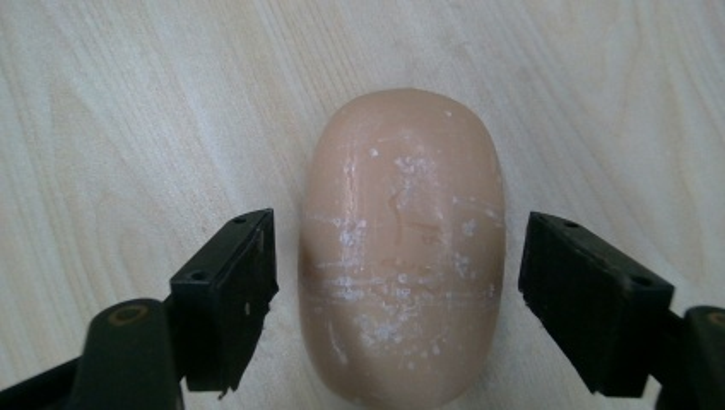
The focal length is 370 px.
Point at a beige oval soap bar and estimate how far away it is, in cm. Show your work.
Location: (400, 236)
Opposite edges: (300, 249), (503, 249)
Apparent size = 503 - 300 = 203 px
Actual size ≈ 5.5 cm
Distance from the camera = focal length × actual size / apparent size = 370 × 5.5 / 203 = 10.0 cm
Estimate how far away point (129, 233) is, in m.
0.12
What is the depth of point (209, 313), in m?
0.06
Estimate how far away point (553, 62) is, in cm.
12.6
